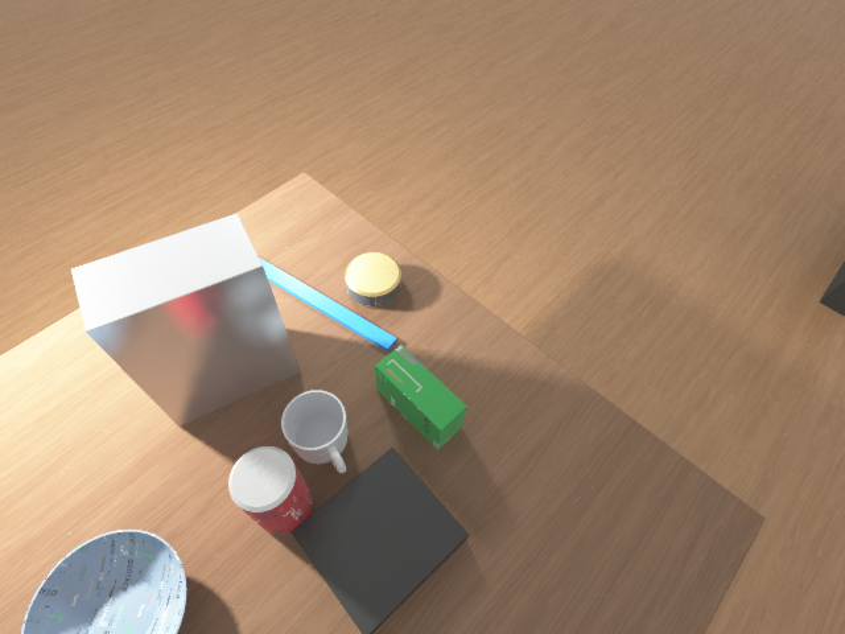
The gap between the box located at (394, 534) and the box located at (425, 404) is 0.045m.
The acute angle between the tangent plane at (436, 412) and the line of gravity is 89°.
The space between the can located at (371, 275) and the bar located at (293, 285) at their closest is 0.020m.
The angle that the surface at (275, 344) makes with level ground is 90°.
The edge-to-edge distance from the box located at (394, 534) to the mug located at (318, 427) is 0.014m.
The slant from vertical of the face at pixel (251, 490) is 90°.
